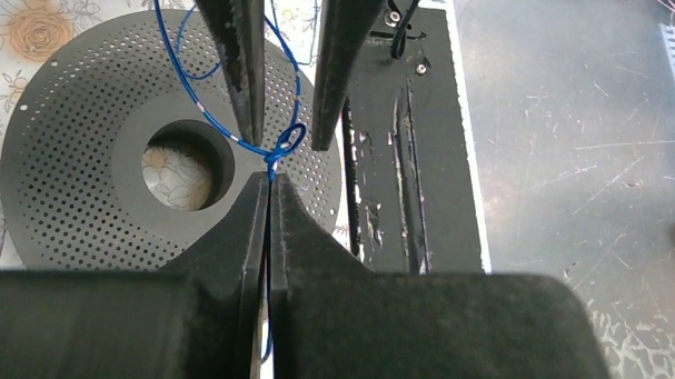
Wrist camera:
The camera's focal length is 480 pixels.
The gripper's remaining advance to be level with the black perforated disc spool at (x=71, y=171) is 63 mm.
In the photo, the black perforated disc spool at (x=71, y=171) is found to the left of the gripper.
